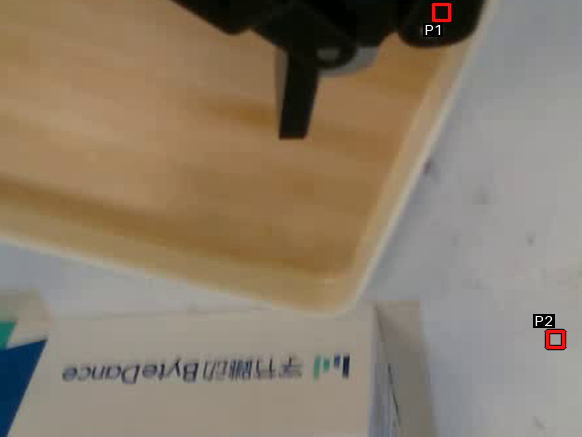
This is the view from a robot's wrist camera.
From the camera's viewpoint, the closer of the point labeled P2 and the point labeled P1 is the point labeled P1.
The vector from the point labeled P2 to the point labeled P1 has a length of 33 cm.
